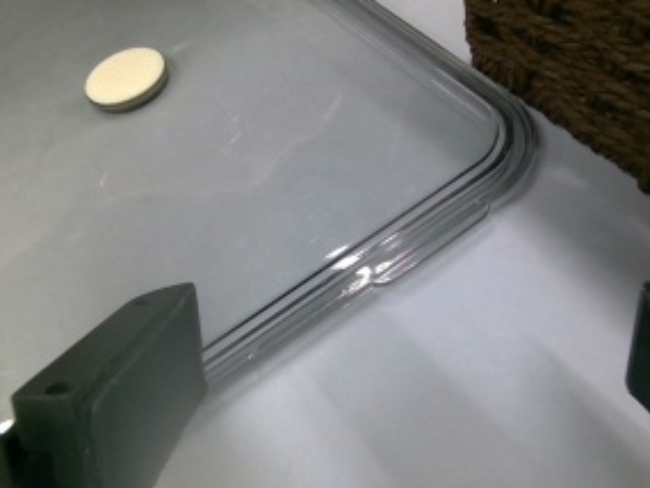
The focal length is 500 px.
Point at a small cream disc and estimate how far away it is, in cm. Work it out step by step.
Pixel: (128, 76)
Opposite edges: (90, 97), (164, 61)
Size in pixels = sqrt((164 - 90)**2 + (97 - 61)**2) = 82 px
Physical size ~ 3.4 cm
Distance = focal length * physical size / size in pixels = 500 * 3.4 / 82 = 20.7 cm
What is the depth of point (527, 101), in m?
0.165
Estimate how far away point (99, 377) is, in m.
0.062
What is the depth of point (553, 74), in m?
0.150
